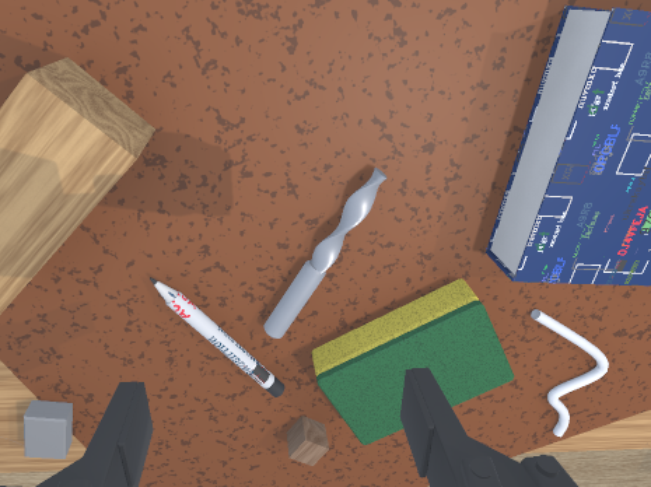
[request] how far do my fingers have to go to hit the block near (307, 441), each way
I need it in millimetres. Number only. Use signs: + is right and down and forward.
[reply] (19, 146, 103)
[request] pointing line of jaws within 40 millimetres of the pen
[reply] no
[request] How does the arm need to move the fingertips, in the gripper frame, to reach the block near (48, 428), in millimetres? Number only. Positive means right and down and forward.
[reply] (-134, 122, 101)
[request] How far forward along the tool axis does the drill bit sit relative to the gripper's fingertips, in millimetres? Number only.
[reply] 110
[request] how far is the sponge near (408, 342) in front of gripper along the direction its pointing
I need it in millimetres. Number only.
[reply] 95
[request] How much higher or lower than the tool line is the block near (30, 185), as seen by the wrist camera, in millimetres? Number only. Positive means down.
[reply] -42
